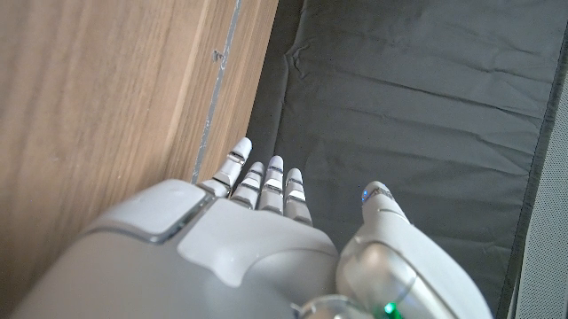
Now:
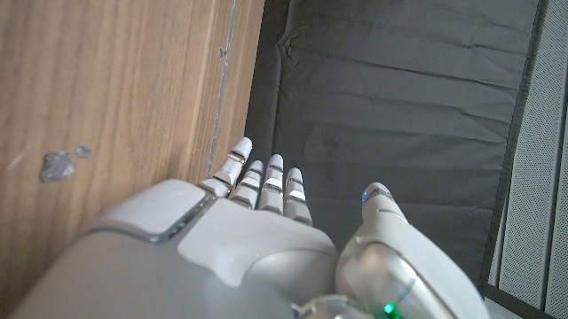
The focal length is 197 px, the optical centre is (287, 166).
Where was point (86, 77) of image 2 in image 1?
out of view
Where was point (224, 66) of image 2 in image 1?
[220, 71]
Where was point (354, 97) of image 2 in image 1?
[363, 114]
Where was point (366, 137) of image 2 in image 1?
[374, 158]
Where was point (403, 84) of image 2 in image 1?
[416, 105]
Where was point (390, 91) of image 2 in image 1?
[401, 111]
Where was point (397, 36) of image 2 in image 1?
[411, 55]
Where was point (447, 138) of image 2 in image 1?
[462, 166]
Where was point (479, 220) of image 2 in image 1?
[495, 258]
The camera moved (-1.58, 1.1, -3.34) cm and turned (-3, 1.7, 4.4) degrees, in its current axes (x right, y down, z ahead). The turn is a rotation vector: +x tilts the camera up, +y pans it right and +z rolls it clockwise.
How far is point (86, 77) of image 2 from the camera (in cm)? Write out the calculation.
Same point in image 1: out of view, so can't triangulate
Depth ~ 9.3 cm
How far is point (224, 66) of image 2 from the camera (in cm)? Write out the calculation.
Same point in image 1: (220, 71)
Lens distortion: small, but non-square pixels can throw off triangulation
Depth ~ 29.5 cm
